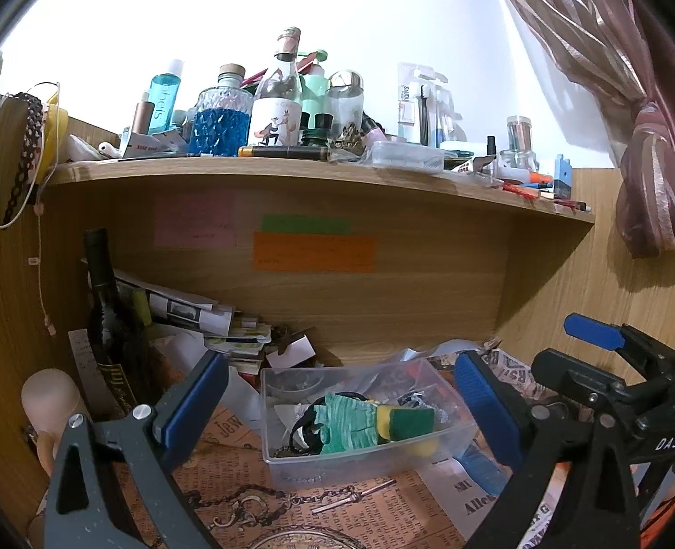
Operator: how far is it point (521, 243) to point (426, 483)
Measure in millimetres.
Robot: Just about 488 millimetres.
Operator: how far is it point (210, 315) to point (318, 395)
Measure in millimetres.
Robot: Just about 209 millimetres.
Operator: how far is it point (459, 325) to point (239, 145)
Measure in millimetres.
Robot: Just about 534 millimetres.
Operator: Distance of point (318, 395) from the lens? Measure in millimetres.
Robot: I'd estimate 404 millimetres.
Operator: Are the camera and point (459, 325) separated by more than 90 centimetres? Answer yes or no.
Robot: No
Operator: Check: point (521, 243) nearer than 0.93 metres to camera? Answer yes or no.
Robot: Yes
